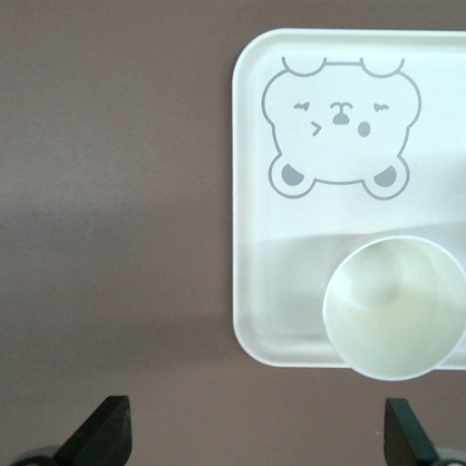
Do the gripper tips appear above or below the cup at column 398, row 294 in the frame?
Below.
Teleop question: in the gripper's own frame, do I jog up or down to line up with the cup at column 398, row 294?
Up.
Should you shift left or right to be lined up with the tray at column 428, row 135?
Right.
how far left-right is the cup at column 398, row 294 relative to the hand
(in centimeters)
Right: 9.0 centimeters.
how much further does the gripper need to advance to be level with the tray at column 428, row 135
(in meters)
Approximately 0.132 meters.
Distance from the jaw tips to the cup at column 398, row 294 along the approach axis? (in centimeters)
Approximately 14.3 centimeters.
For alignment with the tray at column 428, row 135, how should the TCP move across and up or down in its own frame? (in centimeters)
Right: 10.5 centimeters and up: 13.2 centimeters.
